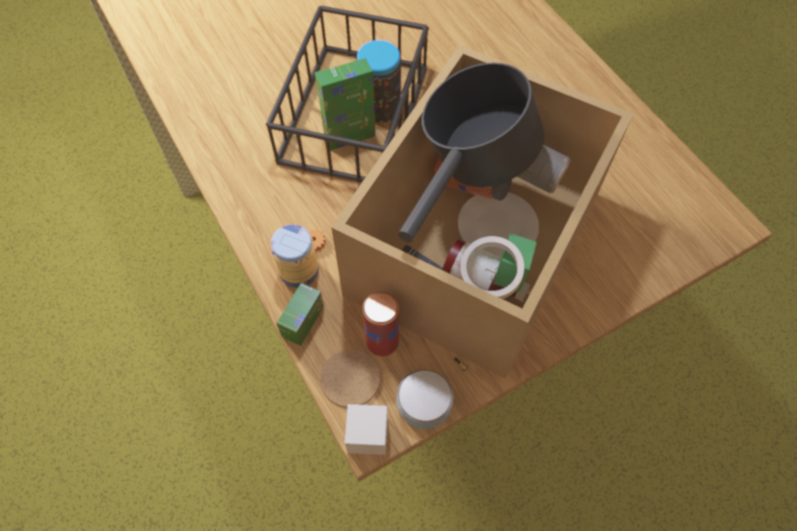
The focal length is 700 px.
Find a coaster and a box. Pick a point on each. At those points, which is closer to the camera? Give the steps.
Coaster: at (349, 377), depth ≈ 109.8 cm
Box: at (347, 101), depth ≈ 121.8 cm
Depths: 109.8 < 121.8
Answer: coaster
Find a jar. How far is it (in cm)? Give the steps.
Position in the image: (295, 255)
Edge pixels: (287, 225), (300, 282)
Apparent span = sqrt((300 - 287)^2 + (282 - 225)^2) = 58 px
Physical span ≈ 9.8 cm
Depth = focal length * physical span / apparent span = 700 * 9.8 / 58 = 118.3 cm
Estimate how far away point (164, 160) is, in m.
2.476
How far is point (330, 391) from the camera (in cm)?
108.7
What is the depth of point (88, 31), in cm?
278.0
